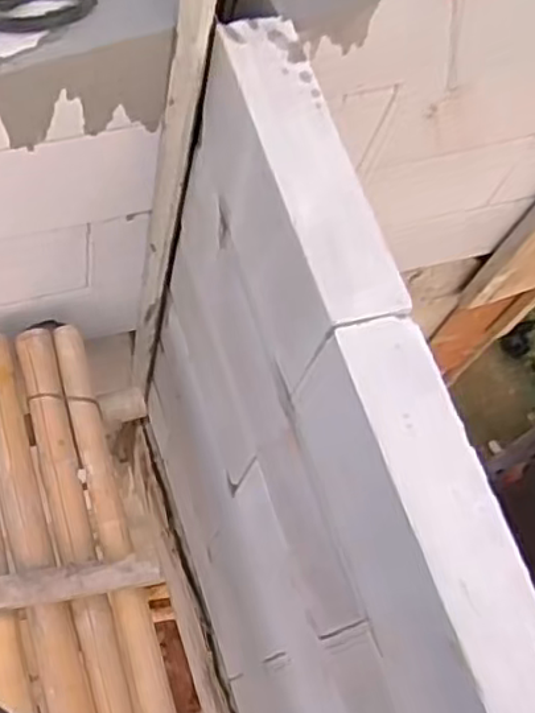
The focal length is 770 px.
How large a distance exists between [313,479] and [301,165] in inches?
15.98

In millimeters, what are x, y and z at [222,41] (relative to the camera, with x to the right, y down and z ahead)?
(-69, -404, 1102)

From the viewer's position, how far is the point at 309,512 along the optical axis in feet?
3.677

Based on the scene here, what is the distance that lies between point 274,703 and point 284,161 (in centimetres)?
102.8

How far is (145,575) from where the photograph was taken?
1.277 m

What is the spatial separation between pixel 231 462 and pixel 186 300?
32.4cm

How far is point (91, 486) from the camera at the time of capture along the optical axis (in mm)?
1381

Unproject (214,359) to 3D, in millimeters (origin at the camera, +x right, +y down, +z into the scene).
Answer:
(-99, 11, 1413)

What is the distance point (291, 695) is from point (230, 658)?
20.65 inches

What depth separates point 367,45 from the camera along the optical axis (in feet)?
4.132

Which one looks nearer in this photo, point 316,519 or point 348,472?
point 348,472

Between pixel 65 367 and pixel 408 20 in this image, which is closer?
pixel 408 20

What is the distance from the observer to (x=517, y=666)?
0.793m

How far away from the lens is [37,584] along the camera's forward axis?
4.045 ft

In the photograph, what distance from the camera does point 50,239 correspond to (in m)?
1.413

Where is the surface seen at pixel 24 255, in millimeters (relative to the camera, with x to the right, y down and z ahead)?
(-456, -187, 1433)

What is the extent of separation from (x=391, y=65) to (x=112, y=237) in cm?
52.4

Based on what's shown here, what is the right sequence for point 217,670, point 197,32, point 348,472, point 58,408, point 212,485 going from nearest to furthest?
point 348,472
point 197,32
point 58,408
point 212,485
point 217,670

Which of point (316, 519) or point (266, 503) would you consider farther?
point (266, 503)

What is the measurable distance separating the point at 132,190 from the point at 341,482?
64.8 cm

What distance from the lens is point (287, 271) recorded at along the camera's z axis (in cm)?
103.3

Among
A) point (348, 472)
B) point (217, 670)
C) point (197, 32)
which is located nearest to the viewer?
point (348, 472)

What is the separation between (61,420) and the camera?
1434 millimetres
